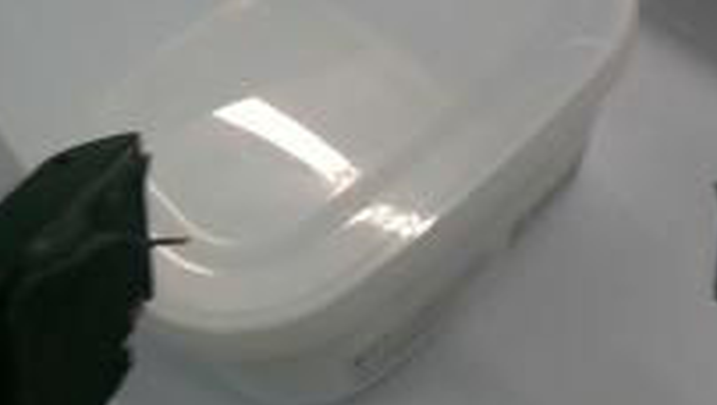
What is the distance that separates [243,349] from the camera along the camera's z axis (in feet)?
0.392

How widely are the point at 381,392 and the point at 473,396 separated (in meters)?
0.020

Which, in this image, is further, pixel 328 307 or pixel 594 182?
pixel 594 182

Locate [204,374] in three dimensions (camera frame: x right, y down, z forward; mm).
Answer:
(-36, 40, 183)

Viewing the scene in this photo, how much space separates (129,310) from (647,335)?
0.127 metres

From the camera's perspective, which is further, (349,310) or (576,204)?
(576,204)

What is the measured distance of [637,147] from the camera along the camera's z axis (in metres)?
0.197

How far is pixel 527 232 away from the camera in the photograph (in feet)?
0.616

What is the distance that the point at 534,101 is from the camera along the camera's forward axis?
0.432 ft

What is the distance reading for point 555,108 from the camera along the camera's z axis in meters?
0.131

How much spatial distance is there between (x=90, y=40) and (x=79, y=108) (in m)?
0.016

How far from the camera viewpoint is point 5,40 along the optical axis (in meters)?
0.154

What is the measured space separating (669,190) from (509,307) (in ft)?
0.166

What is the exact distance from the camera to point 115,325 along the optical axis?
8.5 cm

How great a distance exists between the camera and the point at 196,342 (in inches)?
4.76

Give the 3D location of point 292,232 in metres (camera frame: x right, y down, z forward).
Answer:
(-0.011, 0.005, 0.125)

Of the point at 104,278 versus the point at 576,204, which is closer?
the point at 104,278
